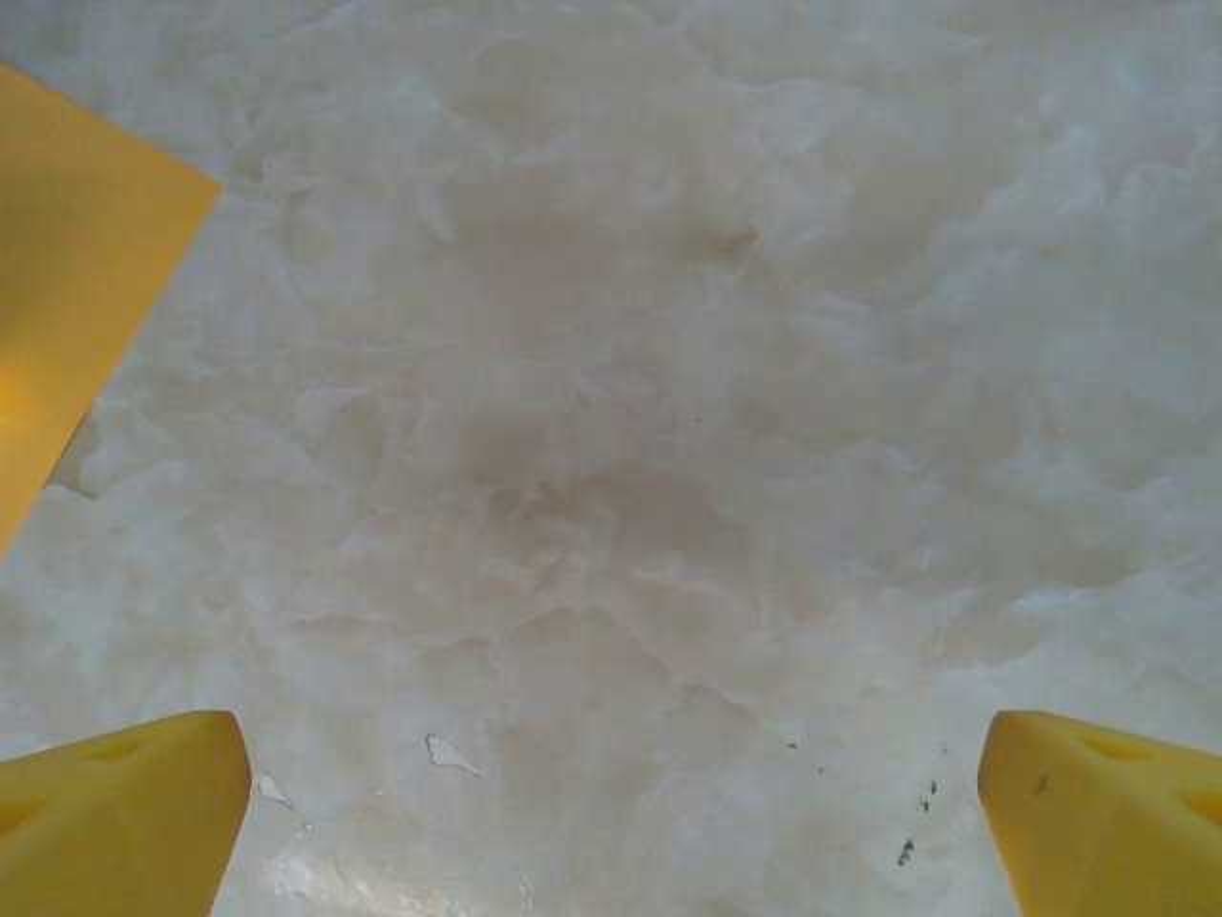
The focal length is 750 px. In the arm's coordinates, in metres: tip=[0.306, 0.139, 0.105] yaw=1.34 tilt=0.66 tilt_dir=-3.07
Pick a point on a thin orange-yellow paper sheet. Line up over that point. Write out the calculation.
Thin orange-yellow paper sheet: pixel (104, 211)
Where the gripper would land: (700, 676)
Gap right in the image: about -0.190 m
Gap up in the image: about 0.145 m
Image right, in the arm's axes = (cos(yaw), sin(yaw)) = (cos(1.34), sin(1.34)) = (0.229, 0.973)
Image up, in the arm's axes = (-sin(yaw), cos(yaw)) = (-0.973, 0.229)
Move = gap right * image right + gap up * image up = -0.190 * (0.229, 0.973) + 0.145 * (-0.973, 0.229) = (-0.185, -0.152) m
New position = tip + move = (0.306, 0.139) + (-0.185, -0.152) = (0.121, -0.013) m
Length of the move = sqrt((-0.185)^2 + (-0.152)^2) = 0.239 m
Already lined up (within 0.02 m)? 0.239 >= 0.02, so no
